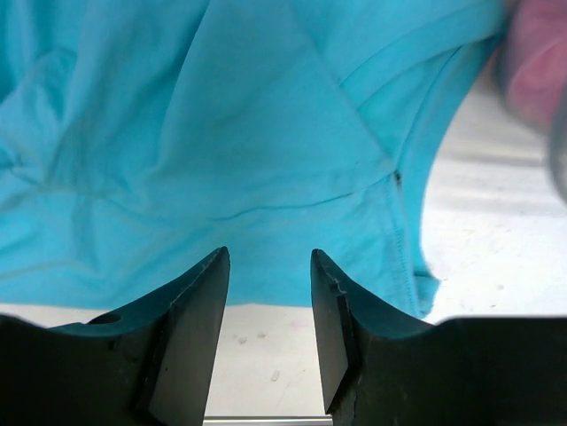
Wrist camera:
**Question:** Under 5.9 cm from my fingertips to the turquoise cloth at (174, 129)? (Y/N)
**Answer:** N

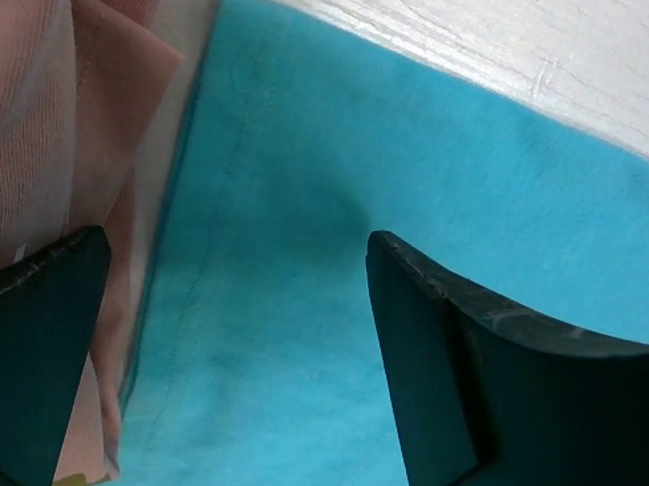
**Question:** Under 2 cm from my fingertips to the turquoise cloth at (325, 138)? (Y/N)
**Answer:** N

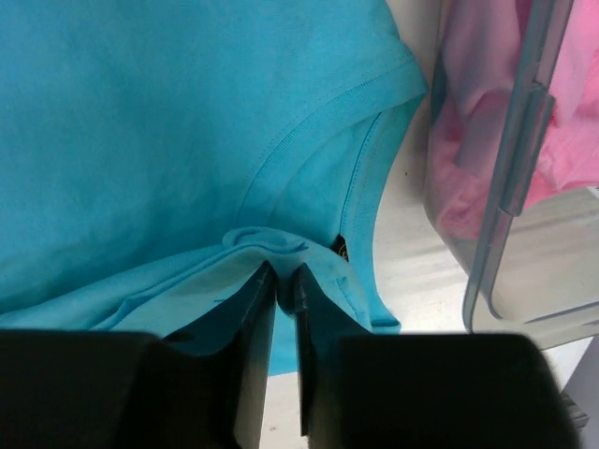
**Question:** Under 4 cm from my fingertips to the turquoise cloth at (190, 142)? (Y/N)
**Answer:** N

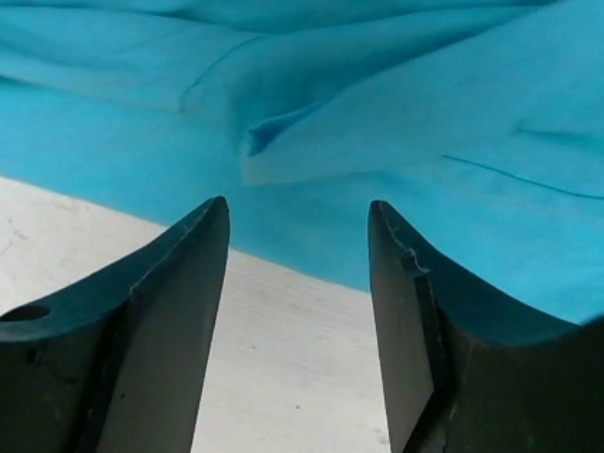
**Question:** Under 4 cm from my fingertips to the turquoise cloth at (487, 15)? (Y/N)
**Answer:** N

